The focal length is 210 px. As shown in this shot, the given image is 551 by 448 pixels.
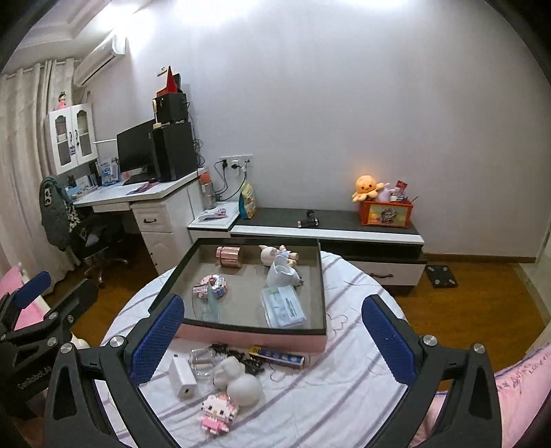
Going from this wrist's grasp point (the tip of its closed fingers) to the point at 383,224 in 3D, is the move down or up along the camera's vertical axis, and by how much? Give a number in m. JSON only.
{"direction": "up", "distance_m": 0.109}

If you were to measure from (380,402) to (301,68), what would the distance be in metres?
1.520

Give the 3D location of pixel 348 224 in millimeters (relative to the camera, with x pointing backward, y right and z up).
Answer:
(-1243, 472, 73)

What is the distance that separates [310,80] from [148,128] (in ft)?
3.942

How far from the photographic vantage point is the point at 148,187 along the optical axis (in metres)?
1.213

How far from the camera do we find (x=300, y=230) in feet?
4.018

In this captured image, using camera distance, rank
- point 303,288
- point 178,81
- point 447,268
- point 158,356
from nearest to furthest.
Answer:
point 158,356 → point 303,288 → point 178,81 → point 447,268

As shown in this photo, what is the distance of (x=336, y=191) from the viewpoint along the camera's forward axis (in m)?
1.380

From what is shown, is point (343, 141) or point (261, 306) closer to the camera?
point (261, 306)

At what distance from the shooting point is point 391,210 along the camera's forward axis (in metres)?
1.138

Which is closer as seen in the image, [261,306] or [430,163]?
[261,306]

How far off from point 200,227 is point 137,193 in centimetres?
47.7

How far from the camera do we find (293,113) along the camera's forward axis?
1.187 metres

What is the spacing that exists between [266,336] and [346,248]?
100.1cm

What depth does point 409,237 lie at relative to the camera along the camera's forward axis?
1.067m

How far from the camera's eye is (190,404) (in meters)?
0.206

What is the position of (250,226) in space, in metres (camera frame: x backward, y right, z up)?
(-1.307, -0.128, 0.059)

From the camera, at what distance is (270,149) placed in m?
1.340

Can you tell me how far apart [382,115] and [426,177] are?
0.528 meters

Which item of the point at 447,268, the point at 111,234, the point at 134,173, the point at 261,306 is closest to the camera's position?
the point at 261,306

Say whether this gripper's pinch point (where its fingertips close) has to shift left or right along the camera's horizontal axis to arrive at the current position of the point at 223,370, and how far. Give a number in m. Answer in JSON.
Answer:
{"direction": "left", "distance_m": 0.061}

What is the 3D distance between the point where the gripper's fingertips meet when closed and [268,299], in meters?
0.223

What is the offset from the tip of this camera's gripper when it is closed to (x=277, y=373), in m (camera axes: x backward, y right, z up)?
(-0.125, 0.007, -0.156)

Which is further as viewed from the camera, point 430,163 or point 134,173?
point 134,173

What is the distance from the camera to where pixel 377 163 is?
121.8cm

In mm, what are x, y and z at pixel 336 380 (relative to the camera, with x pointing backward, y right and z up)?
(-232, 89, -197)

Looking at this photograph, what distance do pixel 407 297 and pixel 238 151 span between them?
1.529 meters
